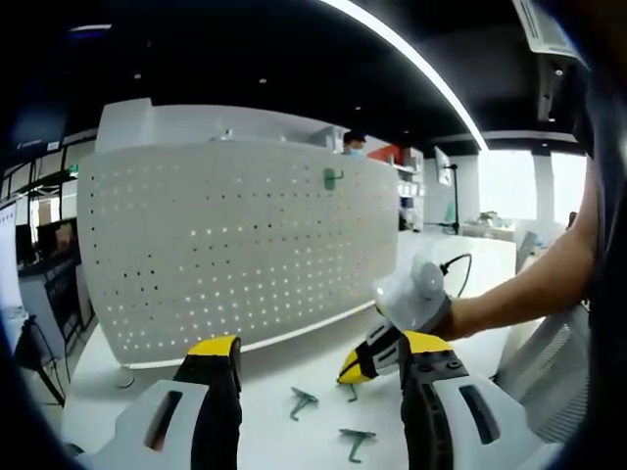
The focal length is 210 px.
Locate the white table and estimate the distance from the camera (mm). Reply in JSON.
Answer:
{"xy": [283, 357], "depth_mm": 330}

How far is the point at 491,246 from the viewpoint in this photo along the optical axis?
1135 mm

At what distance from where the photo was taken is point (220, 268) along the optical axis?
1.009ft

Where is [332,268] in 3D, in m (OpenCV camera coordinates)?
(0.033, 0.061, 0.437)

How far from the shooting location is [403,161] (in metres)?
4.356

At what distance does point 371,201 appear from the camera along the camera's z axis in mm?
481

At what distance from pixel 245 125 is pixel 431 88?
2887mm

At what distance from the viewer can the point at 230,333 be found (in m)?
0.325

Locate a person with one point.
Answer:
(354, 144)

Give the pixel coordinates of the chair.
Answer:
(559, 371)

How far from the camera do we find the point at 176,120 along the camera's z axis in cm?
197.4

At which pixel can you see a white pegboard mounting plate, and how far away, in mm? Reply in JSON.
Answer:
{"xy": [246, 245], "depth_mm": 328}

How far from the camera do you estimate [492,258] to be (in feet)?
2.796

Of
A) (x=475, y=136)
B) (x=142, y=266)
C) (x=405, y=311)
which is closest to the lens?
(x=405, y=311)

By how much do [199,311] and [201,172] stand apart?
222mm

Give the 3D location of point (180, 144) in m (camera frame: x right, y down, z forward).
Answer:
(-0.207, -0.145, 0.242)

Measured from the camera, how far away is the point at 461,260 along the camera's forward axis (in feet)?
2.827

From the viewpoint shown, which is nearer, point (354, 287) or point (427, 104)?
point (354, 287)

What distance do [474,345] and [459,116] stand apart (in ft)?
11.900

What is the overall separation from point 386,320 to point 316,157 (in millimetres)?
311
